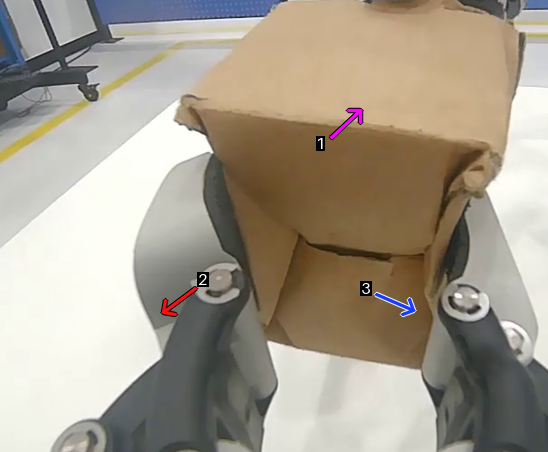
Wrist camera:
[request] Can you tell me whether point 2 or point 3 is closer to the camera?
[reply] Point 2
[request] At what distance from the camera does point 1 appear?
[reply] About 9.7 cm
